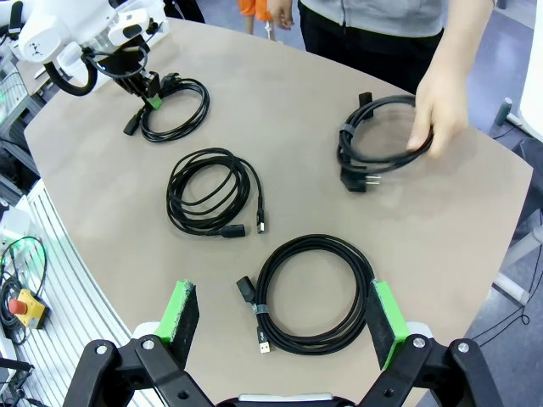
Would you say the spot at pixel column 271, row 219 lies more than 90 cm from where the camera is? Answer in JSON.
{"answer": false}

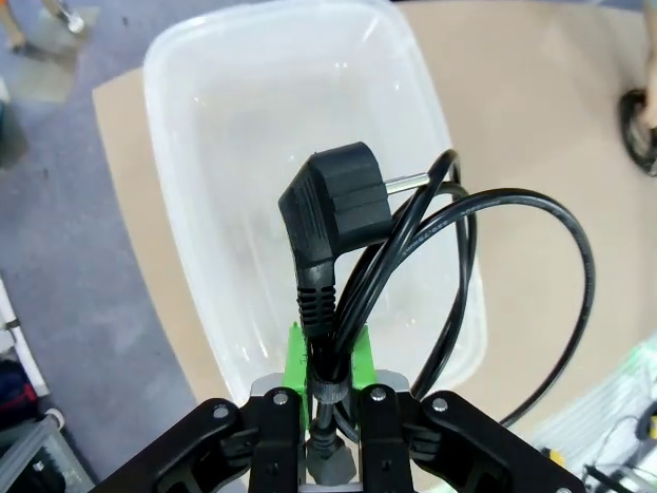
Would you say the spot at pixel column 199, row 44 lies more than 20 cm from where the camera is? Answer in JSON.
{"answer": true}

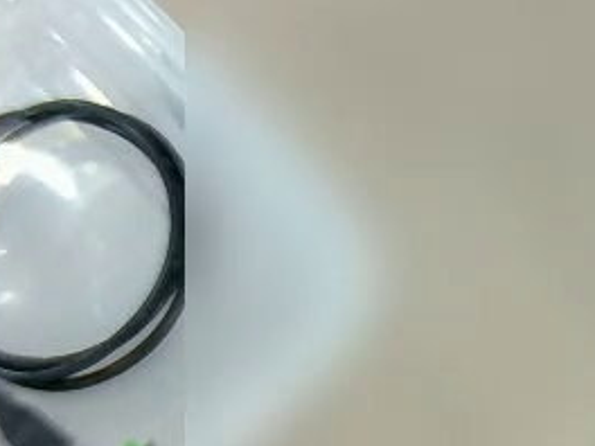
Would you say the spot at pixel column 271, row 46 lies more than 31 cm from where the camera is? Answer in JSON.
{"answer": true}

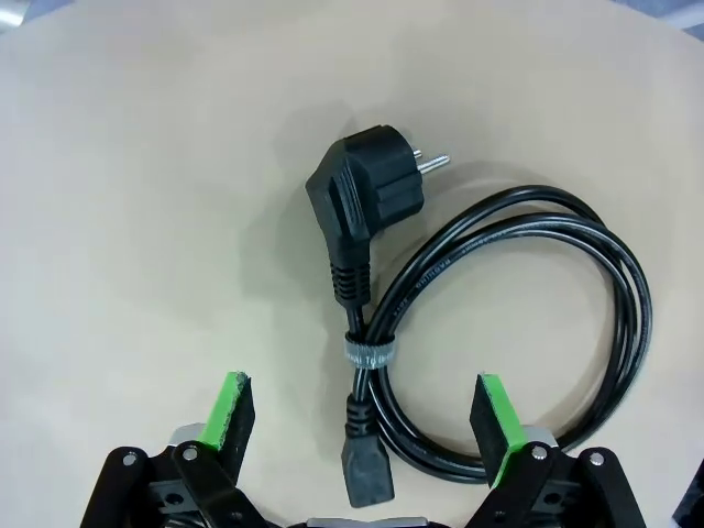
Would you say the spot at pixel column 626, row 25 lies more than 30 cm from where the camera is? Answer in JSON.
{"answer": false}

